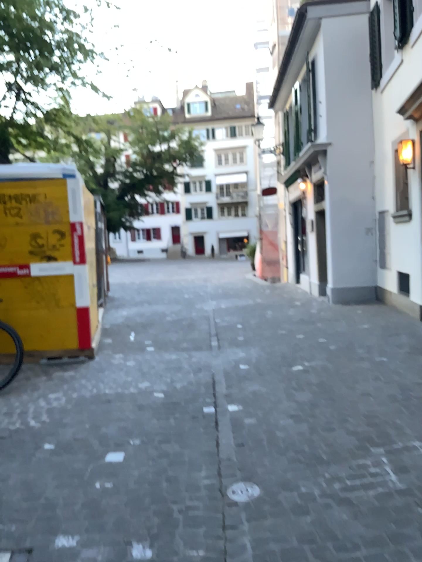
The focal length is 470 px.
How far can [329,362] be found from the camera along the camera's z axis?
4.89m

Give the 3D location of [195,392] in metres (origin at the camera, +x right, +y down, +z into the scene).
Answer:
(-0.13, 1.08, 4.33)

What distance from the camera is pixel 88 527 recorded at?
2262mm

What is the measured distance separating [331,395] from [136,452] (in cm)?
170

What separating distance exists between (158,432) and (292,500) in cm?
131

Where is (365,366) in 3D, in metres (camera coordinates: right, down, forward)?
(1.50, 0.89, 4.61)

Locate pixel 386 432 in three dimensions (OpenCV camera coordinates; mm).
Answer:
(1141, 1018, 3061)

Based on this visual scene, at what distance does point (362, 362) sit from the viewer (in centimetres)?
477

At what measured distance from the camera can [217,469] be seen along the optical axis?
9.19 ft

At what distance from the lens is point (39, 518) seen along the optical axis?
7.72 feet

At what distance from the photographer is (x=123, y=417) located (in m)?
3.79

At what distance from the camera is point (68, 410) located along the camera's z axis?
4008 mm

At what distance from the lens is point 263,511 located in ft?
7.62

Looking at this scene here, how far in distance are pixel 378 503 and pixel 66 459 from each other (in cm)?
189

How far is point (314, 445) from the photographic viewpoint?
2.98 m
